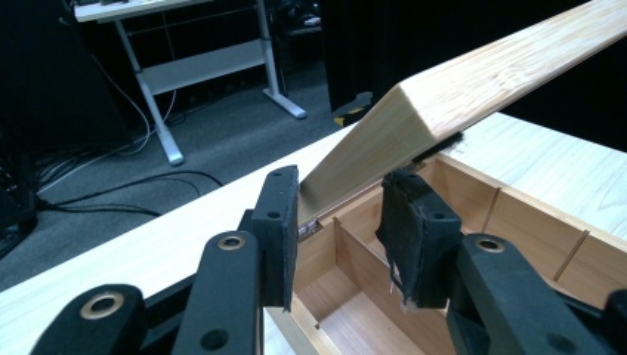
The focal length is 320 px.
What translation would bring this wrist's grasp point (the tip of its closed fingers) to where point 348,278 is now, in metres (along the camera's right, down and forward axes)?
(0.024, 0.091, 0.199)

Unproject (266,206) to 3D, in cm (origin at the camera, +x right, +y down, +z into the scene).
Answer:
(-1.2, 0.7, 8.2)

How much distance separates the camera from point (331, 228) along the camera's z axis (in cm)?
28.7

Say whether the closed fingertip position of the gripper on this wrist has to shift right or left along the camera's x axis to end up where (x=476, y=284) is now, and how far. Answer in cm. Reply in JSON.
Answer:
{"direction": "right", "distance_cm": 2.3}

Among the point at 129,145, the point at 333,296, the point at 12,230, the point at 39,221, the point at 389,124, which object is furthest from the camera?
the point at 129,145

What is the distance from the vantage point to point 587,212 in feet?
1.17

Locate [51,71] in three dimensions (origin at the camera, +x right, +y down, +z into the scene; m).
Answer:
(-1.184, -0.478, 1.435)

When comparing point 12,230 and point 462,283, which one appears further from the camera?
point 12,230

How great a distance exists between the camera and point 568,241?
25.5cm

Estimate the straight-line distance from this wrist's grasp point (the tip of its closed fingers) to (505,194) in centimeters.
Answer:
23.3

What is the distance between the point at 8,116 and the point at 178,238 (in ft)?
5.95

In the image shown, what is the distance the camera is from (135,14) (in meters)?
1.22

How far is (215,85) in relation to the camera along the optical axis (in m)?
2.27

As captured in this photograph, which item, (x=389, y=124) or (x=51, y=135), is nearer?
(x=389, y=124)

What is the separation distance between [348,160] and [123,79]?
6.645 feet

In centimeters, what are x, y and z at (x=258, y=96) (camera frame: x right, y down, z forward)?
(-38.7, -56.2, 223.1)

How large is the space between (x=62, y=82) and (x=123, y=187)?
55.0cm

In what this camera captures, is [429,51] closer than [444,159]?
No

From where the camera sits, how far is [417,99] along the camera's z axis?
62 mm

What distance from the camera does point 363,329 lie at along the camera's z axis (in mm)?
274

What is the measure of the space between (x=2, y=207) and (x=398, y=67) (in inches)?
68.92

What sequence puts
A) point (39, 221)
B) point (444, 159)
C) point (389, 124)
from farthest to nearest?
point (39, 221) > point (444, 159) > point (389, 124)

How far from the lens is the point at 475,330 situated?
6.7 cm

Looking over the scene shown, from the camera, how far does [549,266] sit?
276 mm

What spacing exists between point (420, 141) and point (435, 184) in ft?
0.98

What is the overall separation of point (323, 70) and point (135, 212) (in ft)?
5.71

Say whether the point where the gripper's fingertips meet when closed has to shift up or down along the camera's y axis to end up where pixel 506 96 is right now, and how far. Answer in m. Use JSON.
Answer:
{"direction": "up", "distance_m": 0.024}
